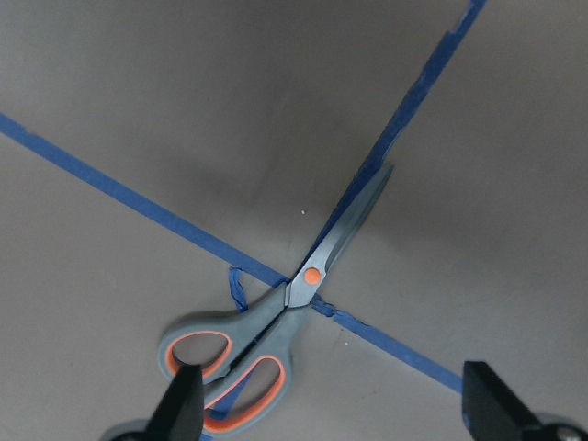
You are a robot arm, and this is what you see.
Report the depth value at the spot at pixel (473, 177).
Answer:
Depth: 9.8 inches.
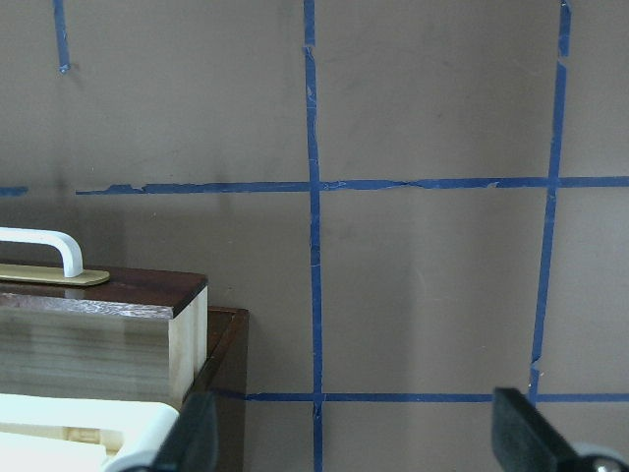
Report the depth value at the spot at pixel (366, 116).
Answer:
Depth: 17.9 inches.
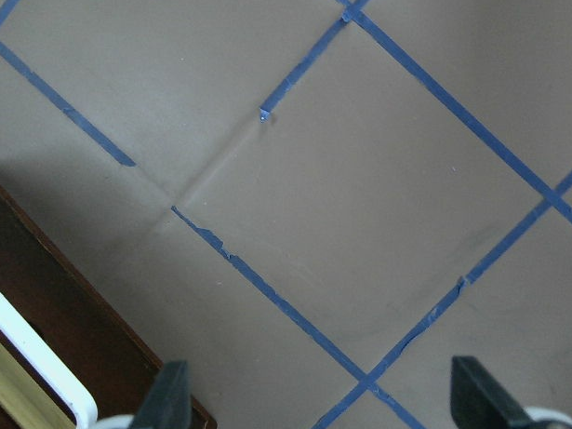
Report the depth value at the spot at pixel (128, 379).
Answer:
Depth: 14.6 inches.
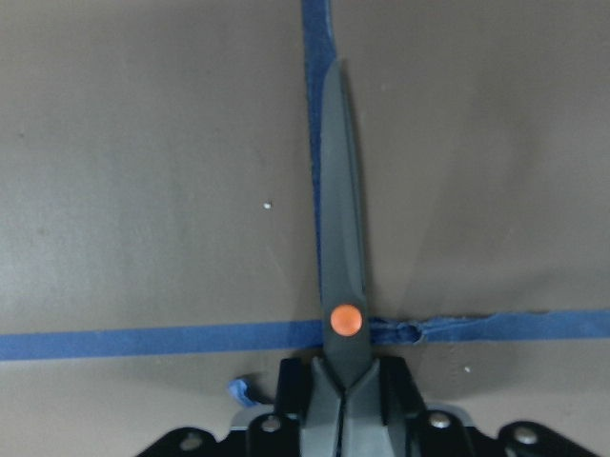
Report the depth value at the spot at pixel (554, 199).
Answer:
Depth: 5.5 inches.
